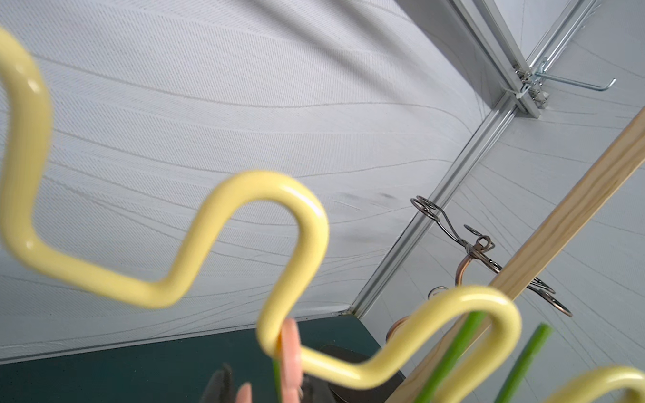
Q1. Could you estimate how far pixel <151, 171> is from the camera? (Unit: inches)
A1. 12.8

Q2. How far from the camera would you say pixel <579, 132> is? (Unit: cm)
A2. 66.1

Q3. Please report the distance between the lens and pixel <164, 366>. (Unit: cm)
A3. 41.1

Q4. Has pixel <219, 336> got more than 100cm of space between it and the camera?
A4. no

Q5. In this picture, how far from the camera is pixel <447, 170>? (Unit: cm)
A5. 74.8

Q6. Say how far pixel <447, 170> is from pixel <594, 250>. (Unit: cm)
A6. 26.7

